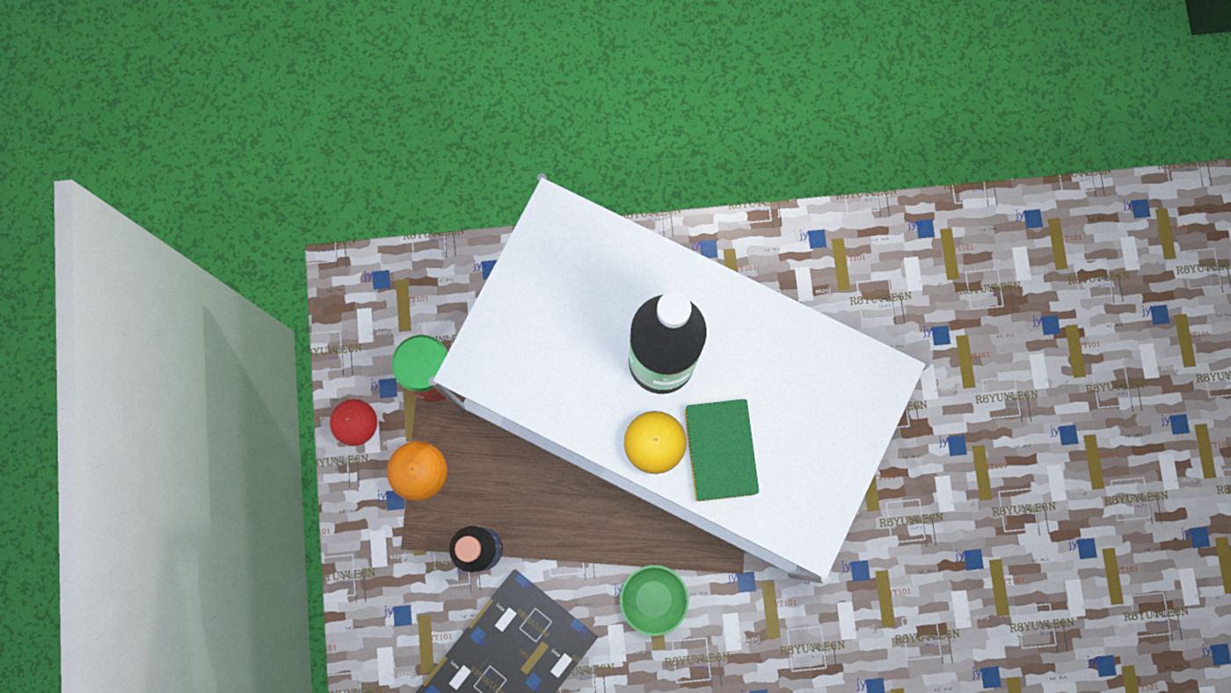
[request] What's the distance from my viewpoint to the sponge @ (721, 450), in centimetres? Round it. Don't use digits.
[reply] One hundred twenty-nine centimetres.
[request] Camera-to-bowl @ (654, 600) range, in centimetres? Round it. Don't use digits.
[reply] One hundred fifty-five centimetres.
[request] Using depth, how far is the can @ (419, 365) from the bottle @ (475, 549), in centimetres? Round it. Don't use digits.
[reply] Twenty-five centimetres.
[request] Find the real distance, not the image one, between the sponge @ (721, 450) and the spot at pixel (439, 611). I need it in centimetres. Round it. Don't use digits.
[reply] Fifty centimetres.
